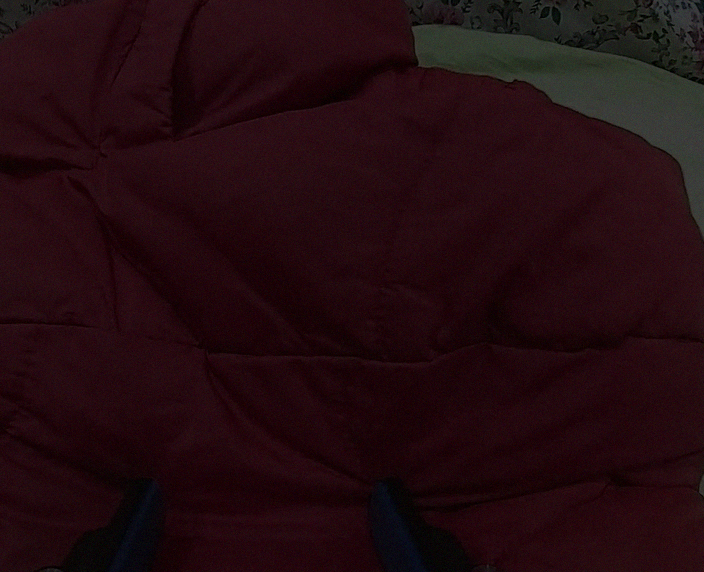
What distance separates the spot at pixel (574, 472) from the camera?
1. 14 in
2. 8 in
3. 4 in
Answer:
3.
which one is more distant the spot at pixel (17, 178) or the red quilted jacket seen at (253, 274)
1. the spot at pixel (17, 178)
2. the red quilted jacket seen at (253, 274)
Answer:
1.
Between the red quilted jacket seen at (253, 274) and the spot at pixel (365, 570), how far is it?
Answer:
3 in
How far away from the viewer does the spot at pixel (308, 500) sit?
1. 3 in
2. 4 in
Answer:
2.
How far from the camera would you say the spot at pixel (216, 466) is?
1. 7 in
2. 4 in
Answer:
2.
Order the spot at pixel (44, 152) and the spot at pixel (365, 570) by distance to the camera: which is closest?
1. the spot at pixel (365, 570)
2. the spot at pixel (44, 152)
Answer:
1.
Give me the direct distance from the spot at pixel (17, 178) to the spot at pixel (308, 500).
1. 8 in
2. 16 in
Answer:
1.
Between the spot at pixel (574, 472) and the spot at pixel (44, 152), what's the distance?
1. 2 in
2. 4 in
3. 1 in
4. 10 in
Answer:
4.
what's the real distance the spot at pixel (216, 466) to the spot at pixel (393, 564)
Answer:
2 in
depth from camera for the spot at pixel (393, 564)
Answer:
3 in
